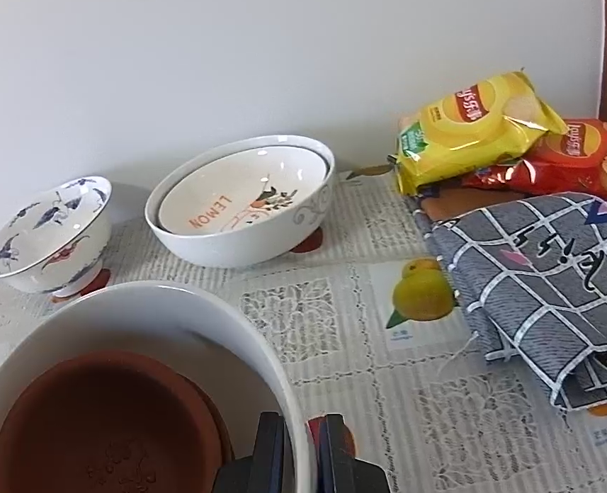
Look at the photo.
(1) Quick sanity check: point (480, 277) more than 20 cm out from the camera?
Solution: yes
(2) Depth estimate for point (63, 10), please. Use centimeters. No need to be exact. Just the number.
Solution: 40
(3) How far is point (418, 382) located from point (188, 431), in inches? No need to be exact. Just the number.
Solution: 8
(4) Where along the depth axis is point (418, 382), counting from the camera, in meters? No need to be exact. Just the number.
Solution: 0.29
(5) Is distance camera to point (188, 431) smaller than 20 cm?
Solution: yes
